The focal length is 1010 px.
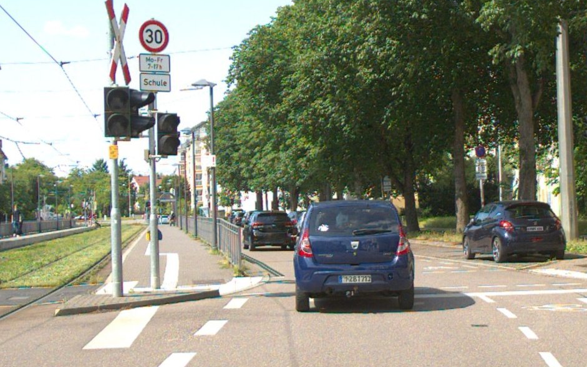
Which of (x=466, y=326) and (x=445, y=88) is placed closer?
(x=466, y=326)

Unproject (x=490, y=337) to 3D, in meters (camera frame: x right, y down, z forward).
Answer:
(2.23, 1.66, 11.27)

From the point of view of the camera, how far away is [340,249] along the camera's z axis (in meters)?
13.5

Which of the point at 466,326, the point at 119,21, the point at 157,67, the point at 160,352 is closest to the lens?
the point at 160,352

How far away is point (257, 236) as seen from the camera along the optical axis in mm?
36418

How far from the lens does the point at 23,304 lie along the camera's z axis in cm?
1697

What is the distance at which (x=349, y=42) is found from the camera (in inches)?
1312

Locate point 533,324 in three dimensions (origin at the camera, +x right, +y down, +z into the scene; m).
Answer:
(2.95, 1.65, 12.25)

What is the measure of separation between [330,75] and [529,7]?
59.4 ft

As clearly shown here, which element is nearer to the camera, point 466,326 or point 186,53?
point 466,326

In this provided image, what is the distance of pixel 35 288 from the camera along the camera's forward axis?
2099 centimetres

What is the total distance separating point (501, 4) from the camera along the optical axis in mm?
24801

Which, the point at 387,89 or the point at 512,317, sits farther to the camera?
the point at 387,89

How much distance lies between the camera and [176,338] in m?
11.7

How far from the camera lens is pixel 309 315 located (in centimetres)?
1377

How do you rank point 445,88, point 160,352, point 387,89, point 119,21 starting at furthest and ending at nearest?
point 387,89 → point 445,88 → point 119,21 → point 160,352

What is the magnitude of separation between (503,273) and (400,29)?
12516 mm

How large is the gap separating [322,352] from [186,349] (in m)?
1.46

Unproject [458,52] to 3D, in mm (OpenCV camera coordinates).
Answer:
(6194, -4698, 37511)

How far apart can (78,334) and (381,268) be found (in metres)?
4.03

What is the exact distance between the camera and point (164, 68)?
1883cm

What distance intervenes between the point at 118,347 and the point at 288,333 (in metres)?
2.02

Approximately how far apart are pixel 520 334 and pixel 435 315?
217cm
